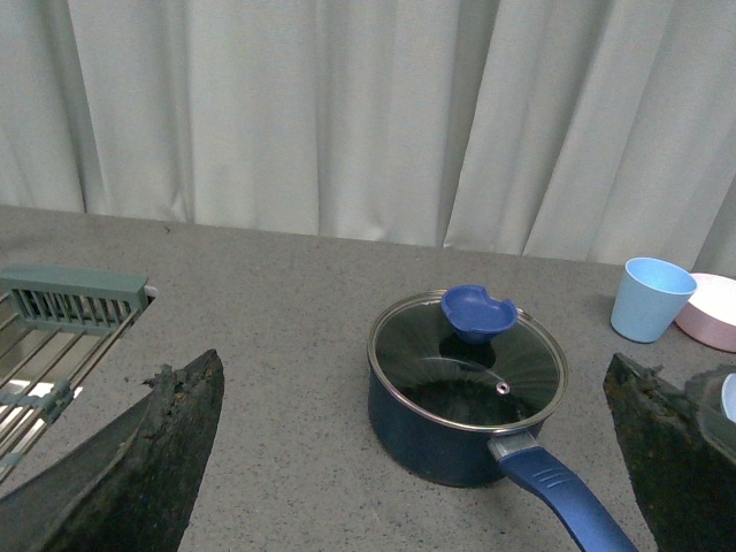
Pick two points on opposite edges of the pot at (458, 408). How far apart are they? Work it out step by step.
Actual span ~ 14.3 cm
Edge pixels: (482, 484), (550, 334)
Span in pixels = sqrt((550 - 482)**2 + (484 - 334)**2) = 165 px
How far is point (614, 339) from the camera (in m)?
0.565
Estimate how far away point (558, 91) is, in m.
0.592
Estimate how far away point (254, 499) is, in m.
0.359
